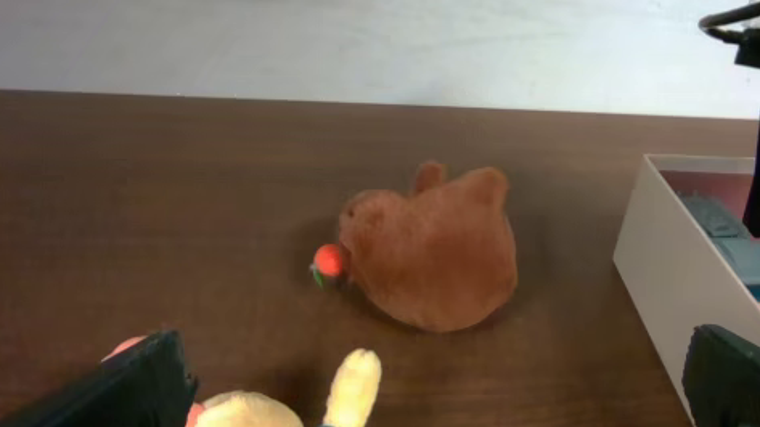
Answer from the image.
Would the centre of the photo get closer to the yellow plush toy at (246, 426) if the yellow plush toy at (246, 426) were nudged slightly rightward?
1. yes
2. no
1.
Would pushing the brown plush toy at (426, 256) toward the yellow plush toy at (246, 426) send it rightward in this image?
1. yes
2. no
2.
